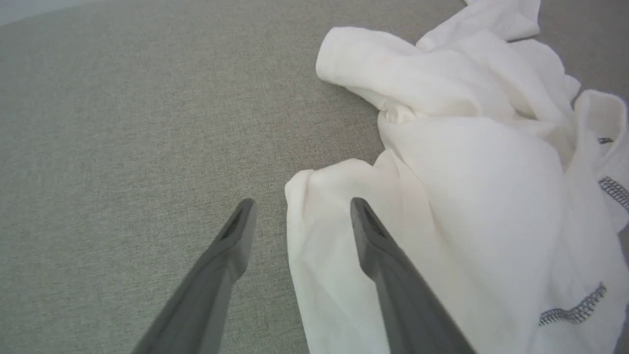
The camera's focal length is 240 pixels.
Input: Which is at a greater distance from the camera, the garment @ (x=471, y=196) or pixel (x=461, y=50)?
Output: pixel (x=461, y=50)
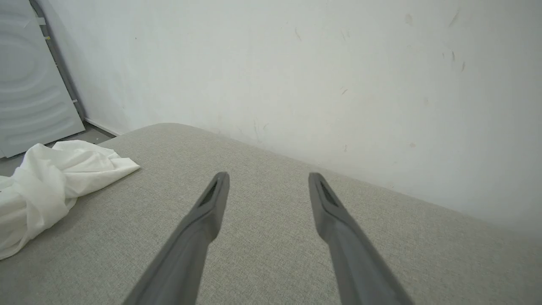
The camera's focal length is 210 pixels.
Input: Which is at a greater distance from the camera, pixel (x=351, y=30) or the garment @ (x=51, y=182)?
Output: pixel (x=351, y=30)
